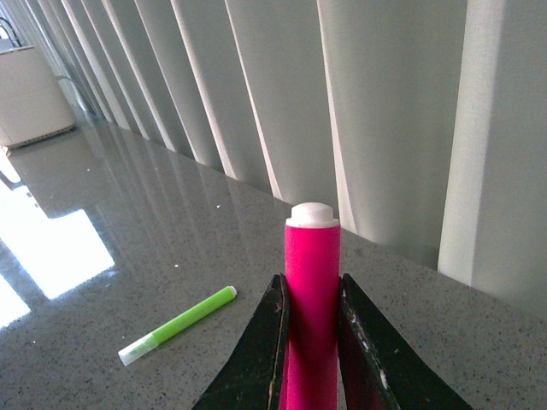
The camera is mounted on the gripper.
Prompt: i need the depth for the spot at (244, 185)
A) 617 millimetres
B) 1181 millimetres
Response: A

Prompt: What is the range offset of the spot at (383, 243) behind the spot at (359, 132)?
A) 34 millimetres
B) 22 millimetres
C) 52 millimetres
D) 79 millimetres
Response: D

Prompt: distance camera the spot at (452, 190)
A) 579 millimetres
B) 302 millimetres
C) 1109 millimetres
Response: B

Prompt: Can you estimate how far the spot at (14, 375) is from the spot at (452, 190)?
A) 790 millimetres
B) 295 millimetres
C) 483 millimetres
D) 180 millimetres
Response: C

